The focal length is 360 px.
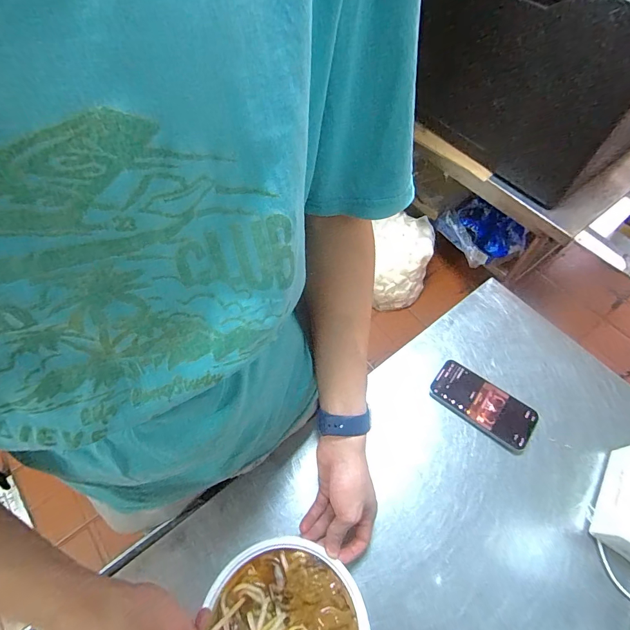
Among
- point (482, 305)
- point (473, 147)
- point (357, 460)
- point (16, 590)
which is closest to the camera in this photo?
point (16, 590)

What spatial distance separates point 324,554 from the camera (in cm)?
39.8

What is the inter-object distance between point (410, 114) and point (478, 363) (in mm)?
424

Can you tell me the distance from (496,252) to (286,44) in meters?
1.419

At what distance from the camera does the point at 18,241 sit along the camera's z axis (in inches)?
5.97

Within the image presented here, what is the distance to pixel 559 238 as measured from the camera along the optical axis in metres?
1.139

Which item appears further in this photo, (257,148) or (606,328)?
(606,328)

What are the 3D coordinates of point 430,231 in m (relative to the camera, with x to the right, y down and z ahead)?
(0.459, -0.331, 1.448)

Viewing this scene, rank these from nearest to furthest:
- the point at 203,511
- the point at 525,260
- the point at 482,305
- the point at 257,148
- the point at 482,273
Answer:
the point at 257,148 → the point at 203,511 → the point at 482,305 → the point at 525,260 → the point at 482,273

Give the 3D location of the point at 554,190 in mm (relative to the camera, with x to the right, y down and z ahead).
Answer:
(709, -366, 1077)

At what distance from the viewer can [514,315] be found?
2.020 feet

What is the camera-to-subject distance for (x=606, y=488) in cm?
45.9

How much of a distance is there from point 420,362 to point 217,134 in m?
0.484

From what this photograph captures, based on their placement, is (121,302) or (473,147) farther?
(473,147)

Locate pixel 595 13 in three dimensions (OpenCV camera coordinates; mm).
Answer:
(600, -645, 780)

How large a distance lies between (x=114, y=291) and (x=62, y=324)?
0.094ft

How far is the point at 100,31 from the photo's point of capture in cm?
12.0

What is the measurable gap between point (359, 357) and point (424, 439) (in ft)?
0.724

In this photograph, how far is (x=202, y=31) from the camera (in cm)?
13.6

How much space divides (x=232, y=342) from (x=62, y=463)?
0.193 m

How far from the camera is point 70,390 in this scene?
0.695ft

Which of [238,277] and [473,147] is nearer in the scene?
[238,277]

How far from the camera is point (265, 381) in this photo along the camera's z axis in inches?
13.02
